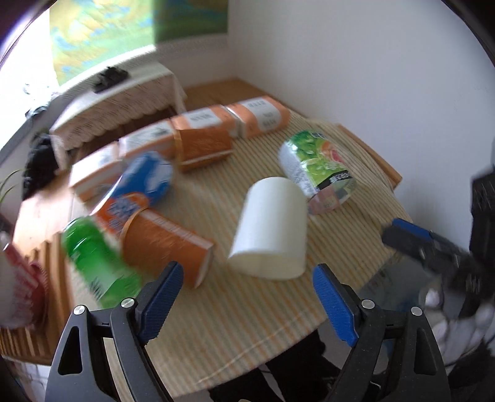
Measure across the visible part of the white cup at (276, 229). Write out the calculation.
True span ≈ 7.0 cm
Opposite edges: (240, 218), (306, 238)
Span in pixels = sqrt((306 - 240)^2 + (238 - 218)^2) = 69 px
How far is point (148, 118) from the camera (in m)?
0.858
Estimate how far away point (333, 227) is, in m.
0.258
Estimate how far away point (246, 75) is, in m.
1.372
